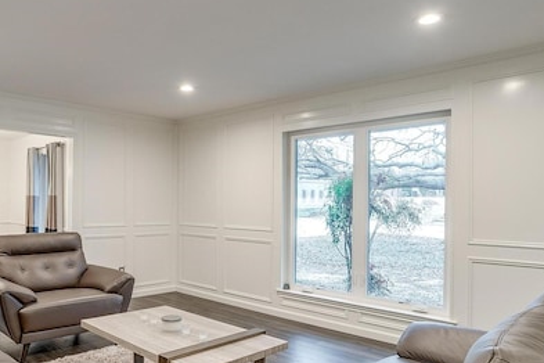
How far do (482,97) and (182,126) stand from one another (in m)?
3.79

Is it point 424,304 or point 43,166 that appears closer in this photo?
point 424,304

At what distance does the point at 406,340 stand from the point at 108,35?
9.05 ft

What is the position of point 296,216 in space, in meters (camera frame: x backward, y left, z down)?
(-4.95, -0.26, 0.42)

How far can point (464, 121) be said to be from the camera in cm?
380

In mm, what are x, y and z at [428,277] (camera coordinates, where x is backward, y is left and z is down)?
(-4027, -1401, 892)

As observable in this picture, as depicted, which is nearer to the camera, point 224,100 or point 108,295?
point 108,295

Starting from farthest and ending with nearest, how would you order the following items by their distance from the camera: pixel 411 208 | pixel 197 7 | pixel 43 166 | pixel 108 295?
1. pixel 43 166
2. pixel 411 208
3. pixel 108 295
4. pixel 197 7

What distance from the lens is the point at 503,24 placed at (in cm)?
309

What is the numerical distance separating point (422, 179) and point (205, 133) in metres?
2.87

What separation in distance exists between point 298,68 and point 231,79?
674 mm

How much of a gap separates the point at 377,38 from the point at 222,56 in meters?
1.18

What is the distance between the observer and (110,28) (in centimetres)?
283

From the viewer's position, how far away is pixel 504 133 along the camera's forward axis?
3627mm

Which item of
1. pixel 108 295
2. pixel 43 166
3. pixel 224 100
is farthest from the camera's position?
pixel 43 166

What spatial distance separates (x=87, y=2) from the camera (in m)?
2.45

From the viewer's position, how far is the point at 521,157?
140 inches

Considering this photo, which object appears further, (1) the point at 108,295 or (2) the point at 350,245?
(2) the point at 350,245

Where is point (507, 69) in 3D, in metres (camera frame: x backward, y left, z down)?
(-3.64, -1.80, -0.85)

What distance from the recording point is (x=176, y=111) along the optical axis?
5.48 metres

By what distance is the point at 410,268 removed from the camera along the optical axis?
412cm

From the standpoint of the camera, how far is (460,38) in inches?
130

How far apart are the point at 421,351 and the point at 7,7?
311 centimetres
